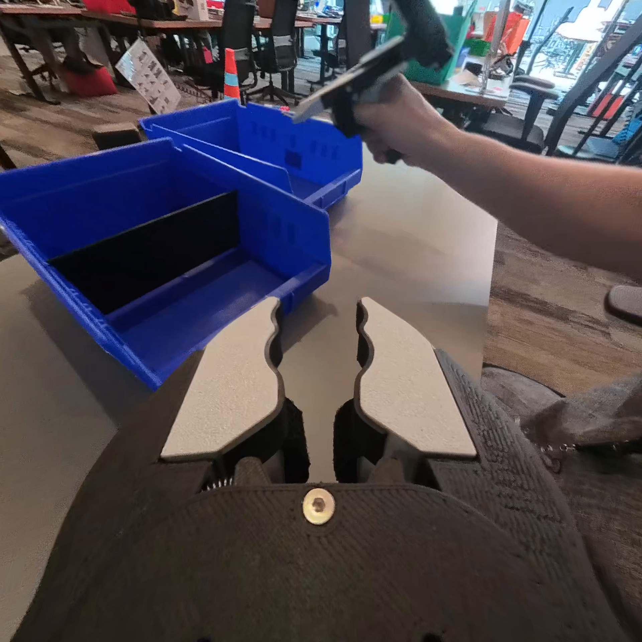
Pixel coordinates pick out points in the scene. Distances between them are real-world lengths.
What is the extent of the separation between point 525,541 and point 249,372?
7.2 cm

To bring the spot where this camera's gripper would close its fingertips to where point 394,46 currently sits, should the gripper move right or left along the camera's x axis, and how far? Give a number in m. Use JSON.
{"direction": "right", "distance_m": 0.074}

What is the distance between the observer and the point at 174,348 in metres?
0.27

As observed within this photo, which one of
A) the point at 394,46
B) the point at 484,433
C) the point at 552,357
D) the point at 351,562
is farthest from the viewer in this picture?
the point at 552,357

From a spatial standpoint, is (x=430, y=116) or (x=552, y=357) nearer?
(x=430, y=116)

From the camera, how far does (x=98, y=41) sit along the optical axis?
324.7cm

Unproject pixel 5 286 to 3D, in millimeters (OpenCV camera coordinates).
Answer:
(-362, -40, 309)

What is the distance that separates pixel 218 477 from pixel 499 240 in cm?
218.8

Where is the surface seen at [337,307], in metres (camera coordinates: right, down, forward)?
(0.020, -0.017, 0.326)

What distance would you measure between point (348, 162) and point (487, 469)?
525 mm

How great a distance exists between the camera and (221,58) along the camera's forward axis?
2.35 m

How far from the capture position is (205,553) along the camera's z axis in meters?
0.04

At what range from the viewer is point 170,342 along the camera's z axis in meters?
0.28

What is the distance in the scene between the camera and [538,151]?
62.24 inches

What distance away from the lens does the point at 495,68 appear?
2.01m

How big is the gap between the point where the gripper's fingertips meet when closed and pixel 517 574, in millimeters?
117

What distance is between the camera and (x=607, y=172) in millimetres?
260

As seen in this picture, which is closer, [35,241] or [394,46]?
[394,46]

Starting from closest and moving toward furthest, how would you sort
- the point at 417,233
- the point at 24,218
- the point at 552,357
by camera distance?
1. the point at 24,218
2. the point at 417,233
3. the point at 552,357

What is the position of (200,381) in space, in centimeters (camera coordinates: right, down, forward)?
(-3.6, 1.8, 8.1)

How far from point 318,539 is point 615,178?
0.39m

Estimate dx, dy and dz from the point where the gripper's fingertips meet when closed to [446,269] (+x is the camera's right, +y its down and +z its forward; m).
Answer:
(0.183, -0.065, 0.246)

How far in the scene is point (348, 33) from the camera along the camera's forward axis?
177.7 cm

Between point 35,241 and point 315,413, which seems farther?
point 35,241

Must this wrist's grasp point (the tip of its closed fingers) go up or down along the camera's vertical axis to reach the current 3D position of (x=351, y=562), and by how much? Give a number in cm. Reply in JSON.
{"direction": "down", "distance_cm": 4.8}

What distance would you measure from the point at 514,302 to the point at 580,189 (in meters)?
1.38

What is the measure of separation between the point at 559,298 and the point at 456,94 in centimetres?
122.4
